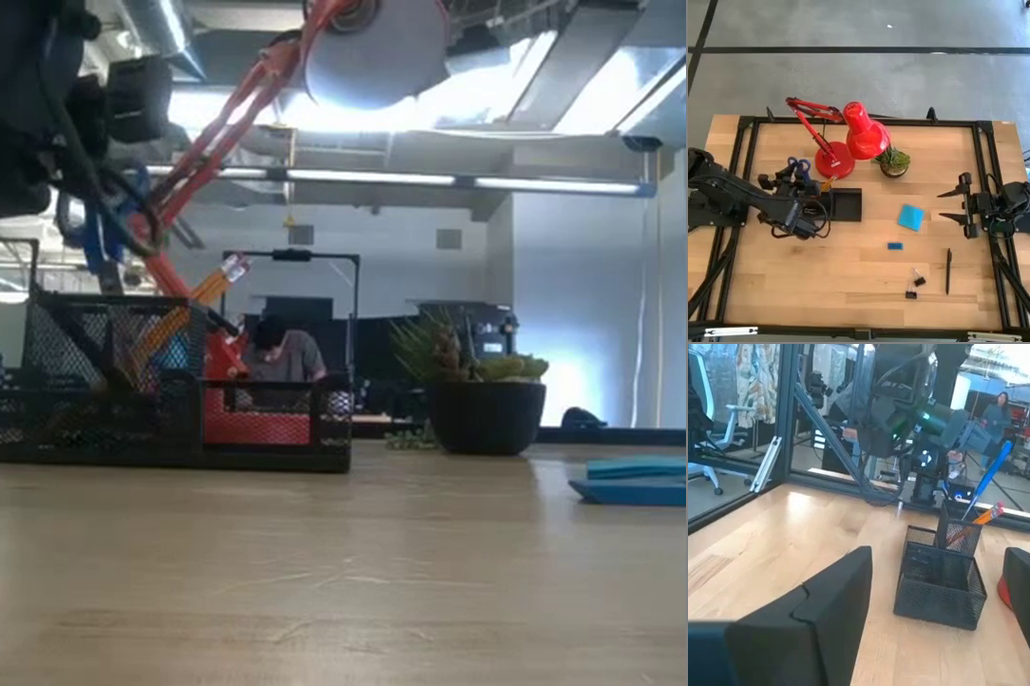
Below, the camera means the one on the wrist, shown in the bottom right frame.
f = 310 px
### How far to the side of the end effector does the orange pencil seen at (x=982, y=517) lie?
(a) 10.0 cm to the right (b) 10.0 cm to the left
a

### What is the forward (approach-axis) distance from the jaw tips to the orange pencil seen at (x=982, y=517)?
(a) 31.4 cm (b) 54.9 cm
a

